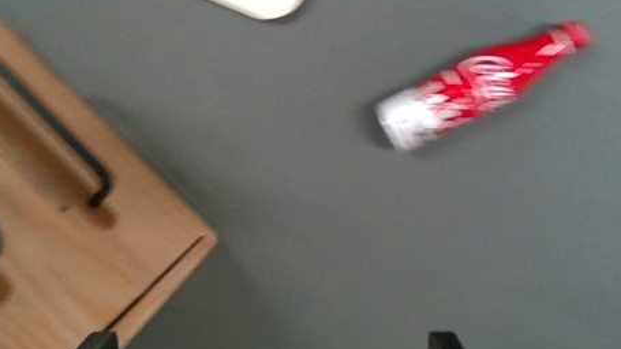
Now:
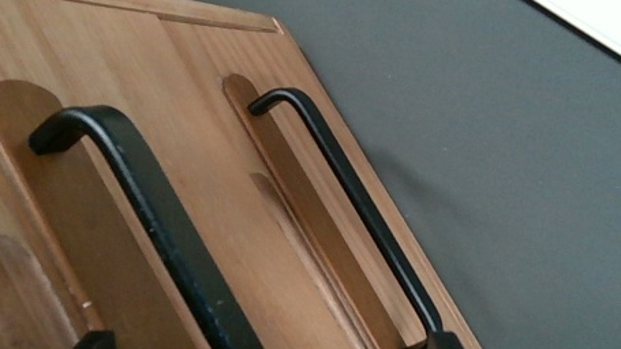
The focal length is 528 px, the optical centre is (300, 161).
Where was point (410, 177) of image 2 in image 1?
[117, 109]
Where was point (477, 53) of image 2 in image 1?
[132, 13]
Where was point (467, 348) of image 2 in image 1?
[178, 211]
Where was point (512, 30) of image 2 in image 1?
out of view
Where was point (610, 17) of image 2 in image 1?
out of view
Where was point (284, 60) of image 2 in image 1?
out of view
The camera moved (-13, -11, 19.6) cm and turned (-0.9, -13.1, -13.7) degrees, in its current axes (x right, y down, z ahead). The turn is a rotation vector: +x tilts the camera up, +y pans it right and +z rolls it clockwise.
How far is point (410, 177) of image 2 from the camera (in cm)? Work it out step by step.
Match in image 1: (117, 109)
Lens distortion: small
Corrected for the turn = (117, 109) rotated by (0.9, 13.1, 13.7) degrees = (260, 77)
Shift in x = 260 − 410 = -150 px
Pixels from centre = 260 − 300 = -40 px
Depth = (focal length × move right − pixels from centre × move ahead) ÷ shift = (528 × (-13) − (-40) × 19.6) ÷ (-150) = (-6864 − (-784)) ÷ (-150) = -6080 ÷ (-150) = 40.5 cm
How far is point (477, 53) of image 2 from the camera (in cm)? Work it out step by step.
Match in image 1: (132, 13)
Lens distortion: small
Corrected for the turn = (132, 13) rotated by (0.9, 13.1, 13.7) degrees = (295, -11)
Shift in x = 295 − 477 = -182 px
Pixels from centre = 295 − 300 = -5 px
Depth = (focal length × move right − pixels from centre × move ahead) ÷ shift = (528 × (-13) − (-5) × 19.6) ÷ (-182) = (-6864 − (-98)) ÷ (-182) = -6766 ÷ (-182) = 37.2 cm
